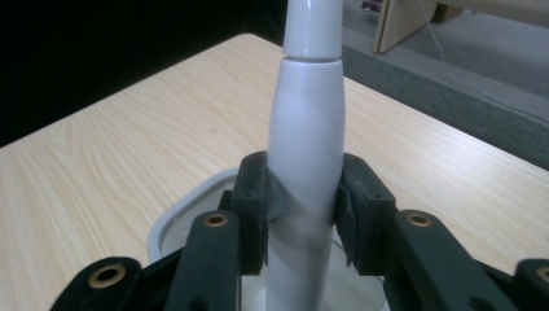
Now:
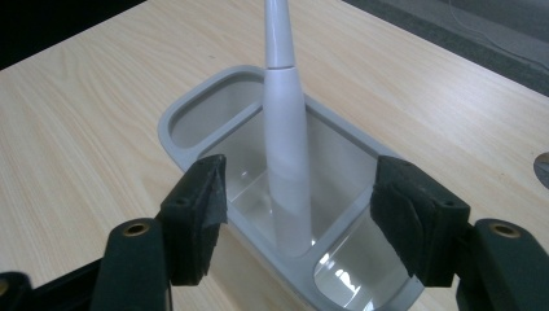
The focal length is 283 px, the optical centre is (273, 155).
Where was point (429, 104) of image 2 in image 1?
[431, 181]
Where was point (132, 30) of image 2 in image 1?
[138, 103]
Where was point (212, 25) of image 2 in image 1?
[215, 98]
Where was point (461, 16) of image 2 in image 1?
[455, 72]
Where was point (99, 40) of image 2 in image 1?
[105, 113]
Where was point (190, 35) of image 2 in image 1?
[194, 109]
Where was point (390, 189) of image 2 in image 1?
on the gripper
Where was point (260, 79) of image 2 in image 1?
hidden
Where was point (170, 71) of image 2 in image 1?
[171, 146]
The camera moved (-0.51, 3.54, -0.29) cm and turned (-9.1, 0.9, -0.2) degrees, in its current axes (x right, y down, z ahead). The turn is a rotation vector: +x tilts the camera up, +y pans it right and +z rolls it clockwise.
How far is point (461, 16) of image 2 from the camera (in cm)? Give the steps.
Same point in image 1: (455, 72)
Lens distortion: small
Corrected for the turn = (455, 72) rotated by (9.1, -0.9, 0.2) degrees = (460, 22)
Shift in y = 22 - 16 = 6 px, too small to triangulate
Depth ≈ 143.5 cm
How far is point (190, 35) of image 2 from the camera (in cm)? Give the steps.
Same point in image 1: (194, 109)
Lens distortion: small
Corrected for the turn = (194, 109) rotated by (9.1, -0.9, 0.2) degrees = (186, 61)
Shift in y = 61 - 35 = 26 px
Pixels from centre = 61 - 155 = -94 px
Depth = (focal length · move down - pixels from centre · move ahead) / shift = (283 · 3.54 - (-94) · (-0.29)) / 26 = (1001.82 - 27.26) / 26 = 974.56 / 26 = 37.5 cm
